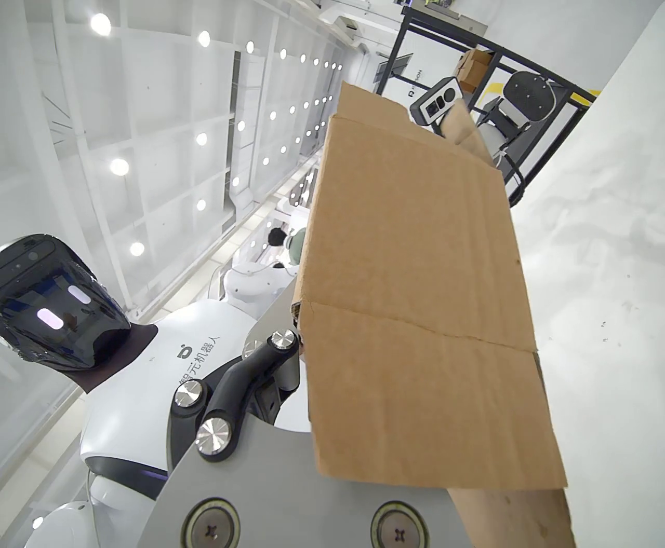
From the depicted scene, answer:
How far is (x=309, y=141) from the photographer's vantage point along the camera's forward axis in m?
6.670

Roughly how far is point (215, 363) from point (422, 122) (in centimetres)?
46.0

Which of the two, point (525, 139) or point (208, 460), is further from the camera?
point (525, 139)

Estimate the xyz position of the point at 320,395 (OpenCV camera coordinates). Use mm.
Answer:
(1, 28, 52)

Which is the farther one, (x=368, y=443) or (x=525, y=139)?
(x=525, y=139)

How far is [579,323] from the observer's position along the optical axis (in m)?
0.303

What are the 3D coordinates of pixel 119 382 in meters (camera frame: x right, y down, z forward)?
(-0.269, 0.162, 0.333)

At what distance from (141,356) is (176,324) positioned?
2.58 inches

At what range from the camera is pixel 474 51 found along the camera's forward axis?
37.41 inches

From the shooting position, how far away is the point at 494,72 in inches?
38.78

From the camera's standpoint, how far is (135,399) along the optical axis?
0.311 m

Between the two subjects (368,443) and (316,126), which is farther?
(316,126)

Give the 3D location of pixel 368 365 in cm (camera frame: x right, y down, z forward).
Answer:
(1.2, 2.3, 5.7)

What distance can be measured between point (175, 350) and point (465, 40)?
4.789 feet

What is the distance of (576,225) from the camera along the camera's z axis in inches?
13.99

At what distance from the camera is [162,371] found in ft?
1.088

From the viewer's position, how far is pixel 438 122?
356mm

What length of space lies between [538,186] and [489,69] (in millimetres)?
797

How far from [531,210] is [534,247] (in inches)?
3.63

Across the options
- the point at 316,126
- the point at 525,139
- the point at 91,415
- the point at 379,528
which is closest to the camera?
the point at 379,528

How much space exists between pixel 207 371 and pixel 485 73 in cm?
137.7

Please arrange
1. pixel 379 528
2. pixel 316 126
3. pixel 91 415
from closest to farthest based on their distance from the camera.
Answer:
pixel 379 528 → pixel 91 415 → pixel 316 126

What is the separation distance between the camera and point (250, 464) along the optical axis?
0.051m
